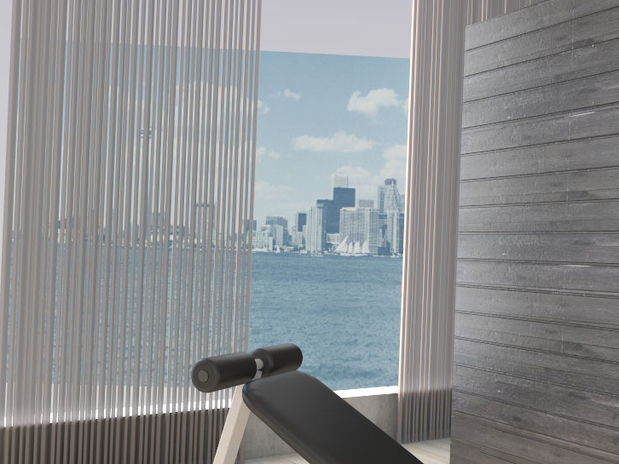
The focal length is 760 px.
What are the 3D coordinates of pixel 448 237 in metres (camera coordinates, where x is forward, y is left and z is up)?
(4.23, -0.78, -0.03)

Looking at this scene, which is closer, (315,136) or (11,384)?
(11,384)

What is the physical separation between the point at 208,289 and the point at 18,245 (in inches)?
33.0

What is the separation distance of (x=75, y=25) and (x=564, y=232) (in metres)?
2.19

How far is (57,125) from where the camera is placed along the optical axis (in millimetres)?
3104

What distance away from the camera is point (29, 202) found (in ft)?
10.1

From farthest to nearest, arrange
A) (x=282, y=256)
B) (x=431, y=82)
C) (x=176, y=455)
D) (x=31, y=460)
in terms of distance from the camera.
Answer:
(x=282, y=256), (x=431, y=82), (x=176, y=455), (x=31, y=460)

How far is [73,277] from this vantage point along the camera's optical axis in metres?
3.13

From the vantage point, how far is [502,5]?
176 inches

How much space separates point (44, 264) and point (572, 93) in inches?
89.4

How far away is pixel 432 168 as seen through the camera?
165 inches

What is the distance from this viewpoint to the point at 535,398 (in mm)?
3199

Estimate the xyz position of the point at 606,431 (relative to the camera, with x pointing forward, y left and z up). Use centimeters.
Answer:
(289, -115, -77)

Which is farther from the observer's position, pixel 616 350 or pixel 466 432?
pixel 466 432

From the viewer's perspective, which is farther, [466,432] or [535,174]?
[466,432]

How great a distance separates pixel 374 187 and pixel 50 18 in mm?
30144

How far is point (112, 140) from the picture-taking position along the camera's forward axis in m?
3.22

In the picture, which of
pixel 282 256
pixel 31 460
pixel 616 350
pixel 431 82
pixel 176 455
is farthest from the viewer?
pixel 282 256

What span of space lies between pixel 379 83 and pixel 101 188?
30882 mm

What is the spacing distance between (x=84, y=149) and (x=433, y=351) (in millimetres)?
2156

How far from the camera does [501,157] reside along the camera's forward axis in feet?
11.3

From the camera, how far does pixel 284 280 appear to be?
3276 cm

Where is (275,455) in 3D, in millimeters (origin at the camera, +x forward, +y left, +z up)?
(3726, 167, -1107)
